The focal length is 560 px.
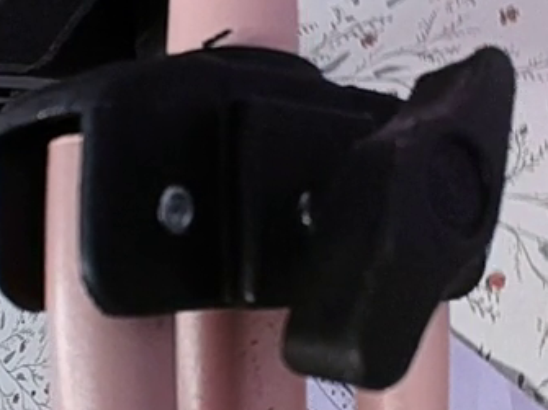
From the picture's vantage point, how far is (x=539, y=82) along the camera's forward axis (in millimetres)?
321

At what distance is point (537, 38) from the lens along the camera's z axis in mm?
338

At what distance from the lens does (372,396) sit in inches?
2.85

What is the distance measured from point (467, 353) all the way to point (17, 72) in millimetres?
243

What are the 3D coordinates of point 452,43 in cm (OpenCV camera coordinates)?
(12.9, -11.9, 38.1)

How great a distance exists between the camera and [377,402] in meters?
0.072

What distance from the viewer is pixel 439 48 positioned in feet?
1.269

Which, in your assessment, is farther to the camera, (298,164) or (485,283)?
(485,283)

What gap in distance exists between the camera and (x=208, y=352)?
2.60 inches

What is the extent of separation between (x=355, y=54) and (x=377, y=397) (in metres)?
0.397

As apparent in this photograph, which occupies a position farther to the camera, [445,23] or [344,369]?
[445,23]

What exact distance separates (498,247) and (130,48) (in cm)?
23.4

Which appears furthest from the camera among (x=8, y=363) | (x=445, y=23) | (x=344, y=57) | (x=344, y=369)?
(x=8, y=363)

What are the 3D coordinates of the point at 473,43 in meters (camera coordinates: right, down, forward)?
(0.141, -0.116, 0.368)

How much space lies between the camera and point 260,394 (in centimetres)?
6.6

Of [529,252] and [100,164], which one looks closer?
[100,164]

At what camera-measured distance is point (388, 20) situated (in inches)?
17.20

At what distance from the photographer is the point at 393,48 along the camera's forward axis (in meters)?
0.415

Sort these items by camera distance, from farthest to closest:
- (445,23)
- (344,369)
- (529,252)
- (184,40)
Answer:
(445,23)
(529,252)
(184,40)
(344,369)

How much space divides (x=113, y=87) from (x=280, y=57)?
0.024 m

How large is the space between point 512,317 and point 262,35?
238mm

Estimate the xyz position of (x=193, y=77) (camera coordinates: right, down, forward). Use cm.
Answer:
(-0.8, -1.3, 5.6)
